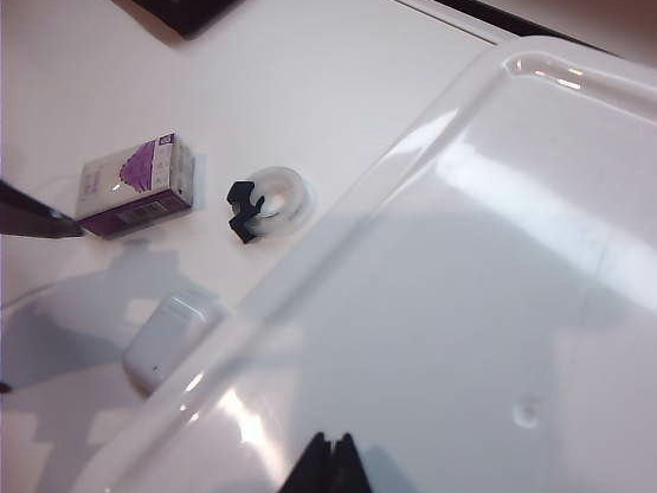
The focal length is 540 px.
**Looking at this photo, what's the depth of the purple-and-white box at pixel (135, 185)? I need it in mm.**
374 millimetres

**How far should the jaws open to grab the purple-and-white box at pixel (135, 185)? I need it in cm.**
6 centimetres

